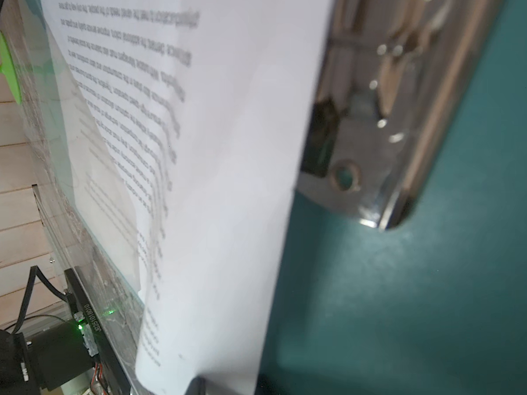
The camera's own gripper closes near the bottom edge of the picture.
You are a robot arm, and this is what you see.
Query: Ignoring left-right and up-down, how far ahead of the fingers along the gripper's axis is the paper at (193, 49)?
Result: The paper at (193, 49) is 8 millimeters ahead.
